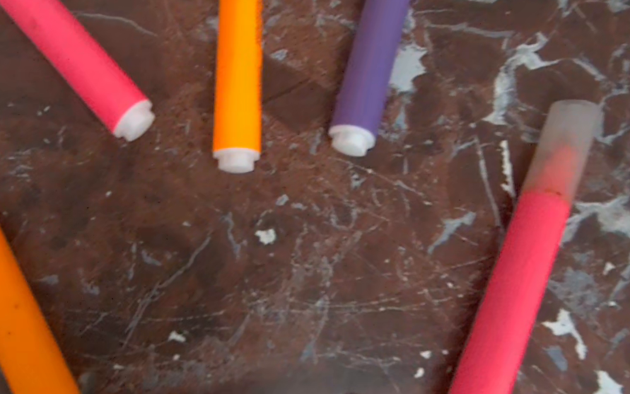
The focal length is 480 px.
- quick q: pixel 26,120 farther from cam than pixel 582,226? Answer in JSON.
- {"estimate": false}
- depth of pixel 387,114
Answer in centimetres. Answer in JSON.
- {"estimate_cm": 18.0}
- Tell me how far into the scene pixel 609,131 sits, measured from the camera. Answer in centimetres. Answer in JSON.
- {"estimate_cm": 20.6}
- What depth does the camera see pixel 164,235 at in centimetres? Answer in JSON.
- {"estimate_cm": 15.2}
- Which is closest to the camera between pixel 24,163 and pixel 419,113? Answer in JSON.
- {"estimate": "pixel 24,163"}
- Pixel 26,120 to pixel 609,131, how far in centimetres? Answer in JSON.
- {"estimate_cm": 21.4}
